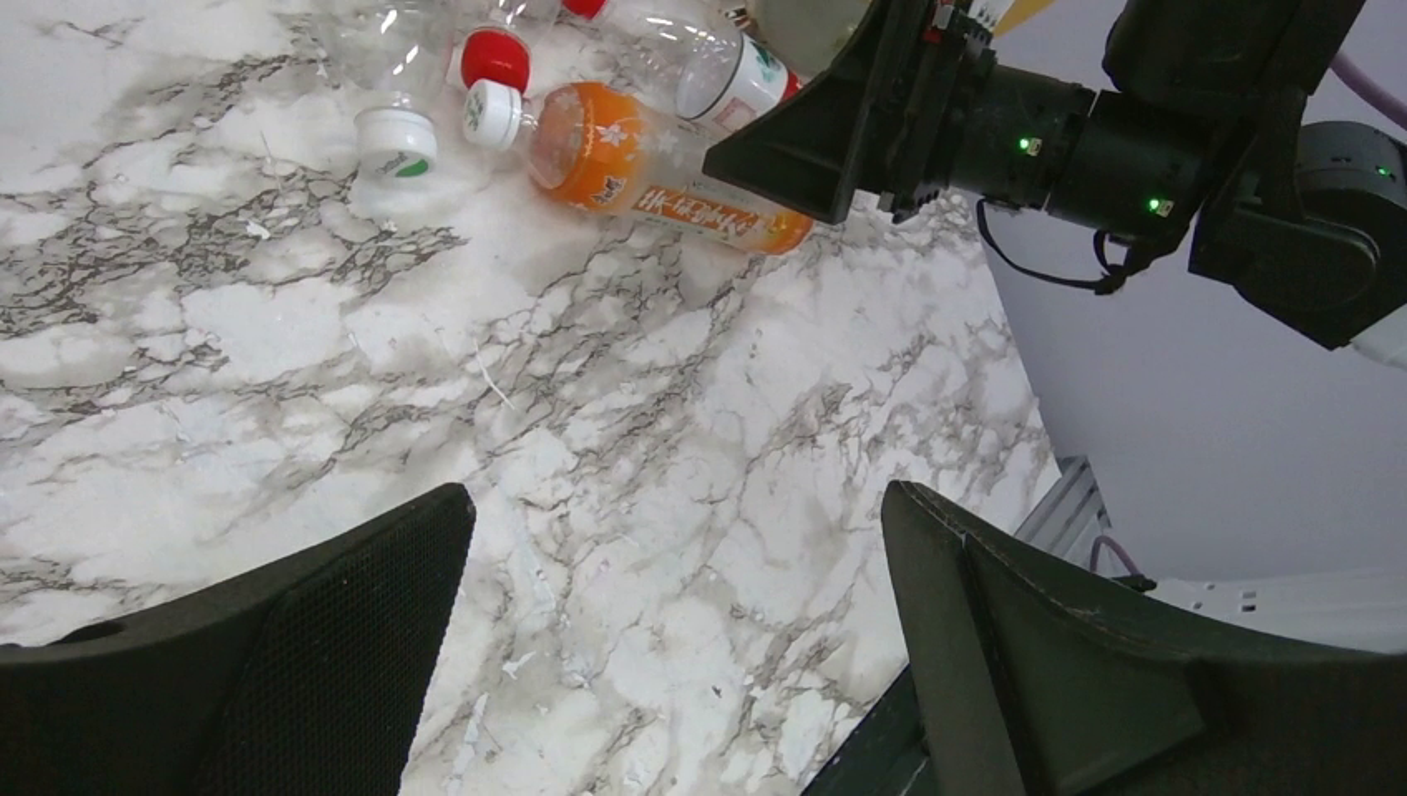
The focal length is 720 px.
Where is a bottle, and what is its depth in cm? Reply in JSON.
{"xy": [613, 156], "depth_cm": 35.9}
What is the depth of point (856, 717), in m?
0.49
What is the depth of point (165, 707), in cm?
6.4
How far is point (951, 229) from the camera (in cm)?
70.8
